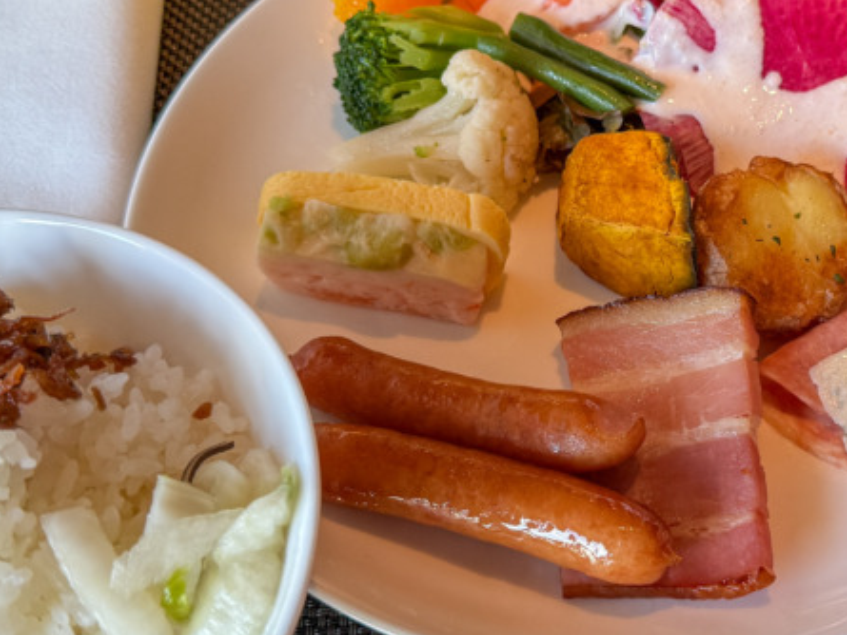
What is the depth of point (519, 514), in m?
0.31
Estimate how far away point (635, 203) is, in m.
0.36
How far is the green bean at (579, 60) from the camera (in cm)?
40.0
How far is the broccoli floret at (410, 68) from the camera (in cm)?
39.1
